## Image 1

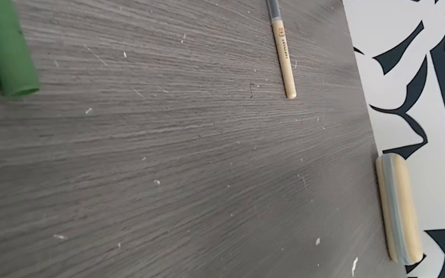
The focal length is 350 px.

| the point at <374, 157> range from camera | 25.7 inches |
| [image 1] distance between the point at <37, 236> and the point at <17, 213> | 0.5 inches |
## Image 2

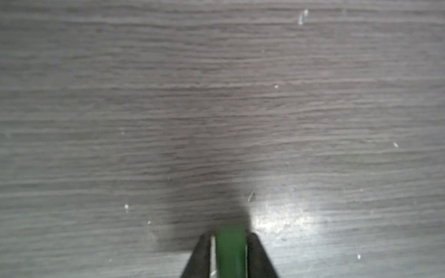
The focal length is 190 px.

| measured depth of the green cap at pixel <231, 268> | 3.3 inches |
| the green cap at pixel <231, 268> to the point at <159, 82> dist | 3.3 inches |
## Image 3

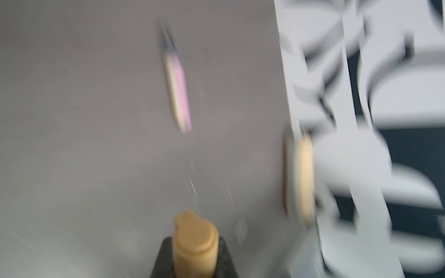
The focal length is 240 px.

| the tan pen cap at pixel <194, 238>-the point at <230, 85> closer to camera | the tan pen cap at pixel <194, 238> |
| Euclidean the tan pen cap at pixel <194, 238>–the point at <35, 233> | 8.2 inches |
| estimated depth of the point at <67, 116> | 8.4 inches |
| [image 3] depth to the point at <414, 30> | 20.4 inches |
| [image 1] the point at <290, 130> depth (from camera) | 14.5 inches |
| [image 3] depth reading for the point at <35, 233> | 7.7 inches |
